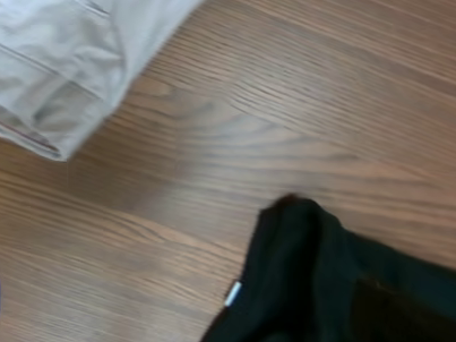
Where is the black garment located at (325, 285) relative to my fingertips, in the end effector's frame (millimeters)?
137 to the right, 183 down, 180 forward
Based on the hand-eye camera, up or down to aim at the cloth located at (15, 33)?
up
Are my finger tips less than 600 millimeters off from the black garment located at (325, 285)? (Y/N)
Y.
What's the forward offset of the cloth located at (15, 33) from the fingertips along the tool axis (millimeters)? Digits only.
184
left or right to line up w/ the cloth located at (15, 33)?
left
